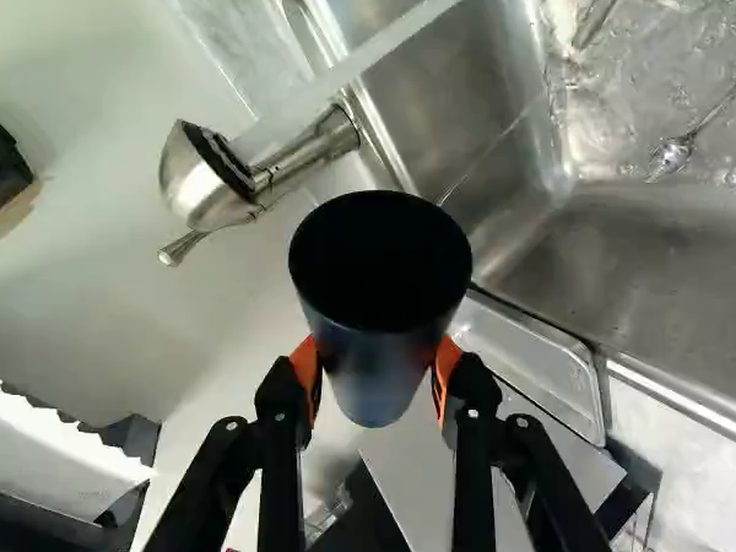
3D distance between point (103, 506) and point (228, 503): 34.1 centimetres
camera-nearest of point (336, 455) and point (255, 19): point (255, 19)
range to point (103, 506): 29.7 centimetres
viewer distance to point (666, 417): 26.9 centimetres
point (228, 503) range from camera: 10.6 centimetres
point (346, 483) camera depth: 57.0 centimetres
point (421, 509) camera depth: 43.5 centimetres
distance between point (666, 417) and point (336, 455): 61.8 centimetres
